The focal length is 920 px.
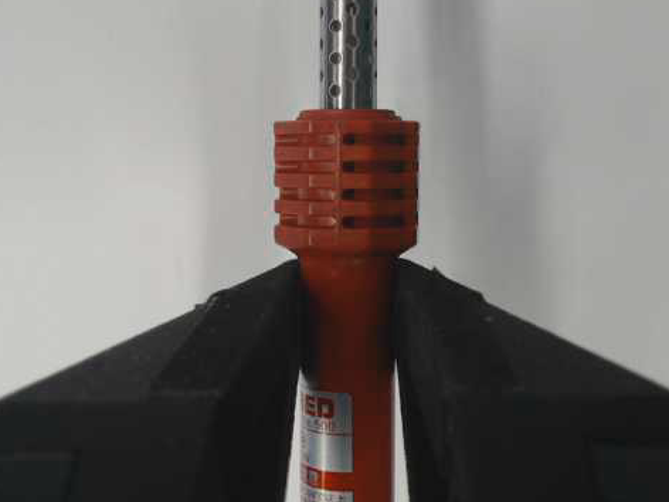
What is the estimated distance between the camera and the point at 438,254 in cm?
22.0

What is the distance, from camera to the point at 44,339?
215mm

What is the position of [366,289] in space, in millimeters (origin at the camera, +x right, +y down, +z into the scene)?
(5, 6, 152)

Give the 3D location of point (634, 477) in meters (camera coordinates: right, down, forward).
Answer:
(0.024, 0.018, 0.074)

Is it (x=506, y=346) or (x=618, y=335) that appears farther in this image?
(x=618, y=335)

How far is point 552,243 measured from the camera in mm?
223

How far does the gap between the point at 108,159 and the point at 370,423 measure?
3.57 inches

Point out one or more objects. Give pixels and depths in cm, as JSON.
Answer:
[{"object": "iron", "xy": [345, 206], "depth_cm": 14.8}]

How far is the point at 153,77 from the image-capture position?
20.0 cm

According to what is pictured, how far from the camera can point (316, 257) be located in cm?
15.3

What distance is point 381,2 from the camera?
0.201 meters

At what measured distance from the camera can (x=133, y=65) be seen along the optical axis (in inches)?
7.85

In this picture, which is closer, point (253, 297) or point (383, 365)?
point (253, 297)

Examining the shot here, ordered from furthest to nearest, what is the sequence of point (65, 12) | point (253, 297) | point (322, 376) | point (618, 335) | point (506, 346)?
point (618, 335)
point (65, 12)
point (322, 376)
point (253, 297)
point (506, 346)

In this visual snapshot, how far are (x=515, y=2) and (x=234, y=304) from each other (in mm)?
117

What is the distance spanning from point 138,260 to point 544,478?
0.499 feet

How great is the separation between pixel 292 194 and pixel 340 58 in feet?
0.080

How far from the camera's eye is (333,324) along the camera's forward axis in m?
0.152
